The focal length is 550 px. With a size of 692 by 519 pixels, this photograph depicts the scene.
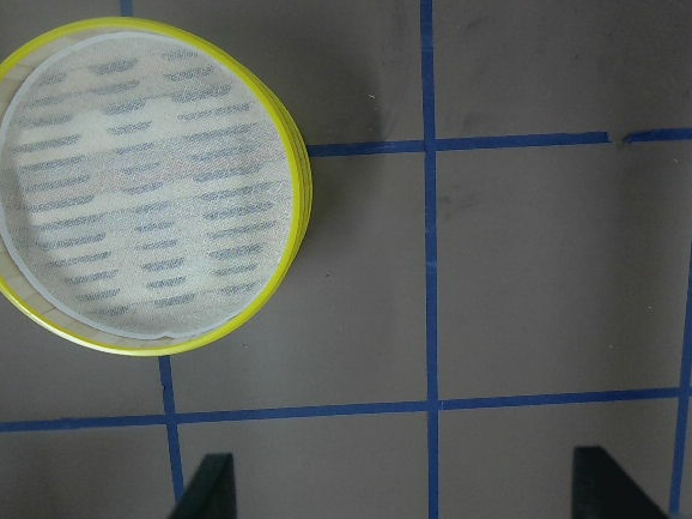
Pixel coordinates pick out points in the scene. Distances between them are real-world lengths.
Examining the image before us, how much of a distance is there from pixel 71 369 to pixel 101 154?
0.230 metres

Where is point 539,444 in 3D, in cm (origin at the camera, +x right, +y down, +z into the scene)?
(18.4, 17.6, 52.4)

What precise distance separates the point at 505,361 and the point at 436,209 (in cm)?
15.6

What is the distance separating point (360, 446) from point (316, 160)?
0.270 metres

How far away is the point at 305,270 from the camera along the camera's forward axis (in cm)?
49.1

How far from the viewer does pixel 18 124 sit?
14.96 inches

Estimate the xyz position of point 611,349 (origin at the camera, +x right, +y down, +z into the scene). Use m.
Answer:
(0.244, 0.083, 0.503)

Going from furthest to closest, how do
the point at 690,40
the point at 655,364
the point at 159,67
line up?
1. the point at 655,364
2. the point at 690,40
3. the point at 159,67

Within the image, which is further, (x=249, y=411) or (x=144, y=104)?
(x=249, y=411)

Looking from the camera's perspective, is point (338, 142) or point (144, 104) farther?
point (338, 142)

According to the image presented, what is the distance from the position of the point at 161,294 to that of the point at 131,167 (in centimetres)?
9.2

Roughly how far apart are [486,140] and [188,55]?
0.246 m

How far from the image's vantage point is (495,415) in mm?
518

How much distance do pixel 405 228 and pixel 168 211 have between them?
0.649 feet

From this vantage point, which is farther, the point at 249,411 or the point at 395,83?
the point at 249,411

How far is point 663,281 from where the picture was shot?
0.489m

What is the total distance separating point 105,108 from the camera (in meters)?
0.379

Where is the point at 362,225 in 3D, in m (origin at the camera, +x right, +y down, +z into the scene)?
(0.014, -0.029, 0.482)

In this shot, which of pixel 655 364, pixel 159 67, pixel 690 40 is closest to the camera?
pixel 159 67

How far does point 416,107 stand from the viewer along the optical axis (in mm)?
460

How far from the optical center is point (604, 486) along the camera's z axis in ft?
0.413

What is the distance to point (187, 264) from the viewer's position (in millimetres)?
400

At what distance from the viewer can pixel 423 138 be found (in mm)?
466
